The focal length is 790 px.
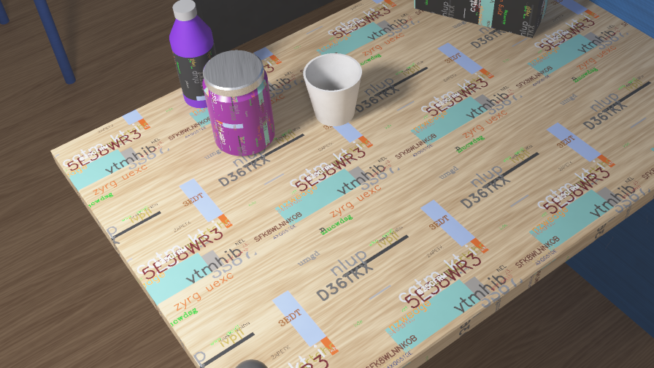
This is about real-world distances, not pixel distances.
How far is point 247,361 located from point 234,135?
0.330 meters

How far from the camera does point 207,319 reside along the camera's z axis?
0.904 metres

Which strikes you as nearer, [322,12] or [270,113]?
[270,113]

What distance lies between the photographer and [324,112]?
1.079 m

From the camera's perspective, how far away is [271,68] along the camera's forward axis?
1.191 m

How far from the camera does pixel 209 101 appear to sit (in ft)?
3.310

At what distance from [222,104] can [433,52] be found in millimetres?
368

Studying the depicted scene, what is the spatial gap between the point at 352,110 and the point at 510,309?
705 mm

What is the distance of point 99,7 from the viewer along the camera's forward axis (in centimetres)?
235.9

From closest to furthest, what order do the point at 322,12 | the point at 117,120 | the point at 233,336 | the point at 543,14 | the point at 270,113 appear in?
the point at 233,336 < the point at 270,113 < the point at 117,120 < the point at 543,14 < the point at 322,12

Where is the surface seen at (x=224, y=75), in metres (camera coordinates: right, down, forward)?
(-0.129, -0.137, 0.996)

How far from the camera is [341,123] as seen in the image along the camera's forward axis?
1.099m

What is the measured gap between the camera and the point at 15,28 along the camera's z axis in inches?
90.92

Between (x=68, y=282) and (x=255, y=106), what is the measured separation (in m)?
0.889

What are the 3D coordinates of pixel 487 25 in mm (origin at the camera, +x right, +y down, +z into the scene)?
(250, -246, 1228)

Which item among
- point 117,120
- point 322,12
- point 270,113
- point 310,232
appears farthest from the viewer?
point 322,12

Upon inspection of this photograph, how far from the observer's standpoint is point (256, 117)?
3.358 ft

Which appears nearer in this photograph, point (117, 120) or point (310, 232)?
point (310, 232)

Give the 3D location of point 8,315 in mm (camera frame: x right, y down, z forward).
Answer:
(-667, 274, 1652)

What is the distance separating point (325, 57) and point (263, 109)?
0.129 metres

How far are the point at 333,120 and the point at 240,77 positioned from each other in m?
0.161

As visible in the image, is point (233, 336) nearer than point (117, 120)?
Yes

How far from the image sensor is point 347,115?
42.92 inches
